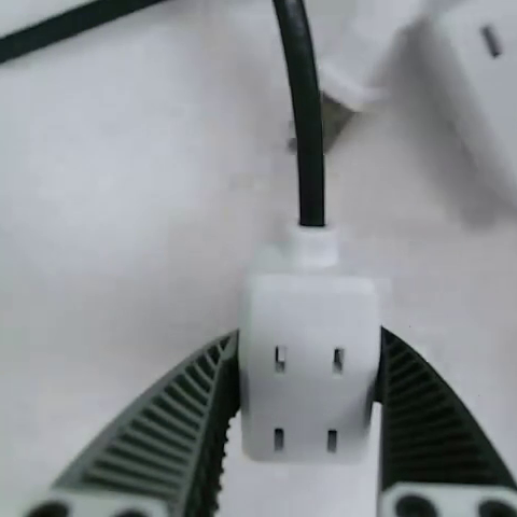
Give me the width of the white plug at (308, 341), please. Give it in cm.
3.0
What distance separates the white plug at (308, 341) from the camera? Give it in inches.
4.0
